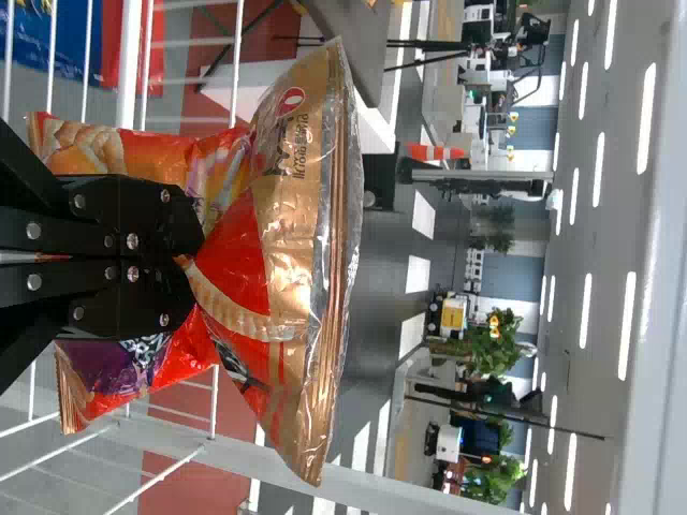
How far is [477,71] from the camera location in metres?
6.36

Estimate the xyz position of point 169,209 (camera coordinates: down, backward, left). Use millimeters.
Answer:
(-16, -150, 64)

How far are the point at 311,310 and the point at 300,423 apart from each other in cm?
3.6

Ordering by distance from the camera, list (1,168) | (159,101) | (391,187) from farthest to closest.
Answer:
(391,187) > (159,101) > (1,168)

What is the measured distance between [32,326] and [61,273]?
0.050 feet

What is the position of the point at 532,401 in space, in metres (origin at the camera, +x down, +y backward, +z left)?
(1.810, -5.166, -2.268)

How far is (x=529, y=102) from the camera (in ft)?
22.31

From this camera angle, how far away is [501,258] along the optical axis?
23.164 feet

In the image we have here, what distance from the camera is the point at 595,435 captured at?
4926mm

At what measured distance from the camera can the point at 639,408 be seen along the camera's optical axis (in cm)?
19.7

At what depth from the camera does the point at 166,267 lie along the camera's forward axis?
0.15 m

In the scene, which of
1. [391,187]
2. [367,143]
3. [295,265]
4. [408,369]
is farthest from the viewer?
[408,369]

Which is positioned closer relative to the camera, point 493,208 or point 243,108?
point 243,108

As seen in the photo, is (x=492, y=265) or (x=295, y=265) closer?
(x=295, y=265)

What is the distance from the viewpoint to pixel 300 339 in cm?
12.6

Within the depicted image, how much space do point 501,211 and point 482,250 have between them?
0.72m

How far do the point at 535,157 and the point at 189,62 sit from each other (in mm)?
6266

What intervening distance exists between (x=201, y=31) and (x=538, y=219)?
612.6 cm

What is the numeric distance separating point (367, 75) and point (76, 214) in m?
1.37

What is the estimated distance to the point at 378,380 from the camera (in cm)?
497.7

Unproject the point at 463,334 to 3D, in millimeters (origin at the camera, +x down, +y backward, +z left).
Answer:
(1247, -6640, -1803)

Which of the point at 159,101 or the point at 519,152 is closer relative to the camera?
the point at 159,101

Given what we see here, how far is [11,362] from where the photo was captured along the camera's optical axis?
10.1 cm
